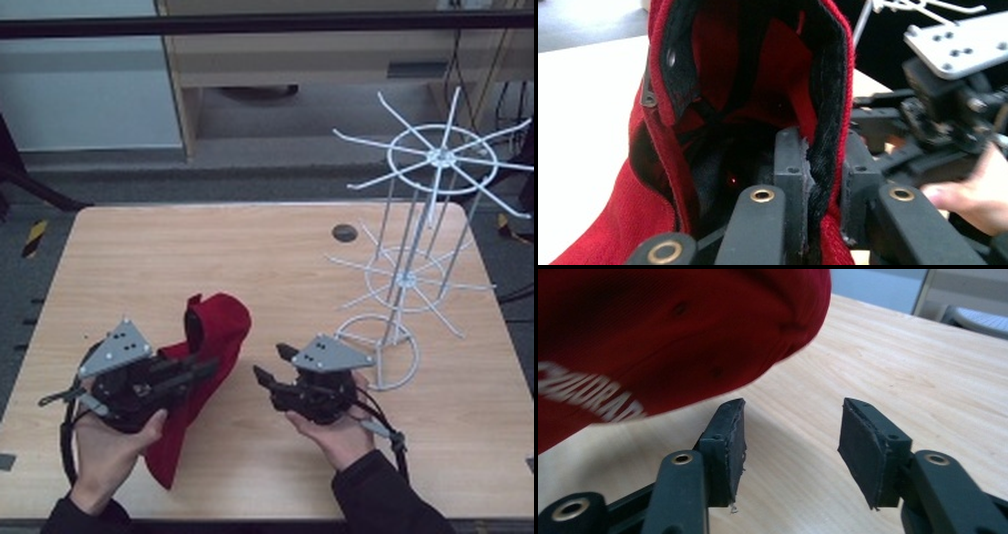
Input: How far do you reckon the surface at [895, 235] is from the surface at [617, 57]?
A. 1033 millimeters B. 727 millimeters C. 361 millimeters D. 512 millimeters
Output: D. 512 millimeters
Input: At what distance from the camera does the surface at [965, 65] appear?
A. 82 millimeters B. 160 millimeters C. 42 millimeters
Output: B. 160 millimeters
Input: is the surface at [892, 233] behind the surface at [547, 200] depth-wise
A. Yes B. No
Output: B. No
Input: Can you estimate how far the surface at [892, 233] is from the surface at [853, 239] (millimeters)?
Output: 20 millimeters
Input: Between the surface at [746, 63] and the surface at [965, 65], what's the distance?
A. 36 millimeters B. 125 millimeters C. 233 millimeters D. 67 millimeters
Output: B. 125 millimeters
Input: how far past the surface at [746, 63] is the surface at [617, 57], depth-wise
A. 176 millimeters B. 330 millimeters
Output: B. 330 millimeters
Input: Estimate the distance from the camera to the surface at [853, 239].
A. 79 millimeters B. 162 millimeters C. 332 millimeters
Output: A. 79 millimeters
